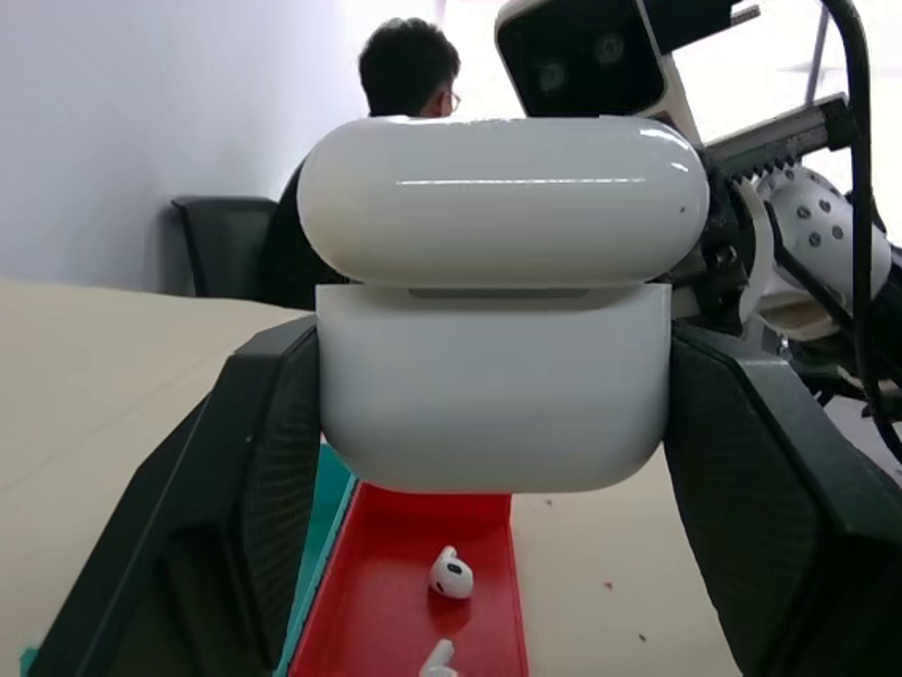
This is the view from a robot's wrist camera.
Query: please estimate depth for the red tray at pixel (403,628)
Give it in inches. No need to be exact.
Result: The camera is 10in from the red tray at pixel (403,628).
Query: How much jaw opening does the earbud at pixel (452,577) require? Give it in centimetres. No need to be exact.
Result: It measures about 2cm.
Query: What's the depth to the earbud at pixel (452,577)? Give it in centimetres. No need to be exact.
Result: I'd say 28cm.
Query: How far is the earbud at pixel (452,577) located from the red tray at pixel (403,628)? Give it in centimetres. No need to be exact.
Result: I get 3cm.
